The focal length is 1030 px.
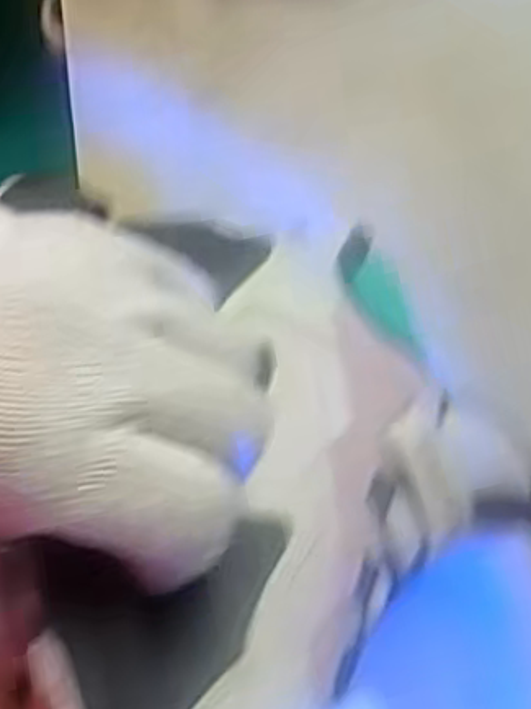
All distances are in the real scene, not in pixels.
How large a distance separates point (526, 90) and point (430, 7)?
54 millimetres

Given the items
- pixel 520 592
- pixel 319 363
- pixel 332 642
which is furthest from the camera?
pixel 520 592

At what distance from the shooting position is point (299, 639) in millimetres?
279

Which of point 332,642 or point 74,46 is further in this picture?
point 74,46

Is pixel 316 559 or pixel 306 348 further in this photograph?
pixel 306 348

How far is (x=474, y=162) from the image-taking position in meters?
0.42

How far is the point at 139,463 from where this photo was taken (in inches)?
9.22

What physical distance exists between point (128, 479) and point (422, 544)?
12.5cm

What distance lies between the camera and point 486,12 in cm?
43.5

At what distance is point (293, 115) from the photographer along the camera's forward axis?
0.41 m

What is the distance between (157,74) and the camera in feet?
1.36

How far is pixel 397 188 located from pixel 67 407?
220mm

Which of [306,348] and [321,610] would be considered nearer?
[321,610]

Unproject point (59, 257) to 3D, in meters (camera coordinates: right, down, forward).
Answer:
(-0.052, -0.024, 0.254)

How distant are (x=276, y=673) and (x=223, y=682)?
0.65 inches

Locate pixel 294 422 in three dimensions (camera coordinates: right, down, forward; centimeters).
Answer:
(0.8, 2.0, 31.2)

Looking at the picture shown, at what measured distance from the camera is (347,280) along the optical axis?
0.36 metres

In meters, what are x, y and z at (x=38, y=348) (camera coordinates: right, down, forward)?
(-0.052, -0.001, 0.234)

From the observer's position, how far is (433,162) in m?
0.42

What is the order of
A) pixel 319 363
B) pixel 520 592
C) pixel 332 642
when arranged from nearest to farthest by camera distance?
1. pixel 332 642
2. pixel 319 363
3. pixel 520 592

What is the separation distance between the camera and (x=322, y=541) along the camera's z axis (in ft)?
0.97

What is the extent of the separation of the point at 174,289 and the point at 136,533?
68 mm

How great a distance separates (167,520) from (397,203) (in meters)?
0.21
